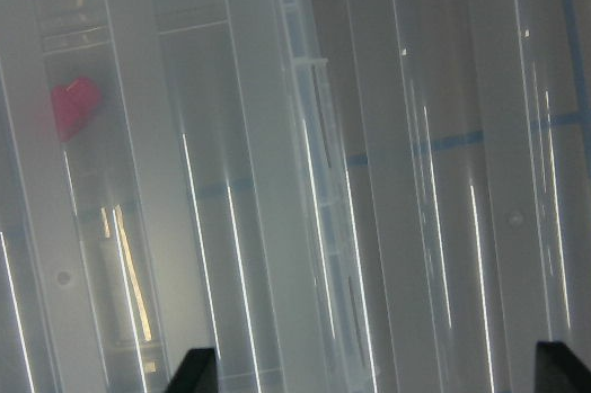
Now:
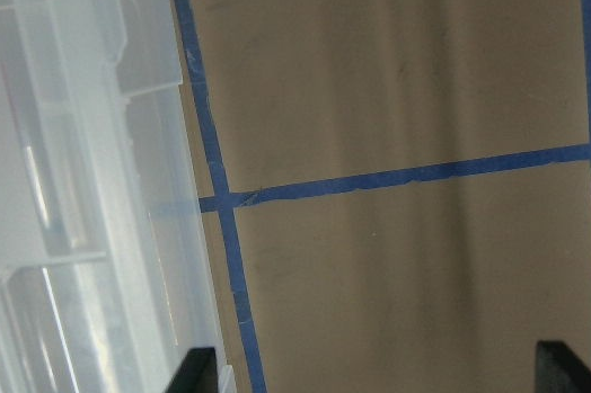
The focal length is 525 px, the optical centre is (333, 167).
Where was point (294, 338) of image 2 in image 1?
[371, 274]
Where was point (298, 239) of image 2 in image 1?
[371, 194]
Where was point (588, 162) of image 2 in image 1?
[578, 126]
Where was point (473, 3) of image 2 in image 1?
[489, 17]
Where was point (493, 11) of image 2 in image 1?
[503, 22]
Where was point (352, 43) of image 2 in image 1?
[406, 48]
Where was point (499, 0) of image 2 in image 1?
[507, 14]
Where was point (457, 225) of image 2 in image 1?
[488, 177]
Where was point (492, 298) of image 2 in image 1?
[518, 232]
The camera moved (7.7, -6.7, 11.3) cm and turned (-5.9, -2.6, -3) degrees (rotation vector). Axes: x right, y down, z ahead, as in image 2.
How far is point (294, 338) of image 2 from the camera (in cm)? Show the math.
Same point in image 1: (371, 274)
Lens distortion: small
Without the rotation = (371, 274) rotated by (5.9, 2.6, 3) degrees = (390, 221)
Shift in y = 221 - 338 = -117 px
Pixels from centre = 221 - 167 = 54 px
Depth = (focal length * move down - pixels from centre * move ahead) / shift = (525 * (-6.7) - 54 * 11.3) / (-117) = (-3517.5 - 610.2) / (-117) = -4127.7 / (-117) = 35.3 cm
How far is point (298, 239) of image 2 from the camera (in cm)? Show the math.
Same point in image 1: (371, 194)
Lens distortion: small
Without the rotation = (371, 194) rotated by (5.9, 2.6, 3) degrees = (395, 142)
Shift in x = 395 - 298 = 97 px
Pixels from centre = 395 - 333 = 62 px
Depth = (focal length * move right - pixels from centre * move ahead) / shift = (525 * 7.7 - 62 * 11.3) / 97 = (4042.5 - 700.6) / 97 = 3341.9 / 97 = 34.5 cm
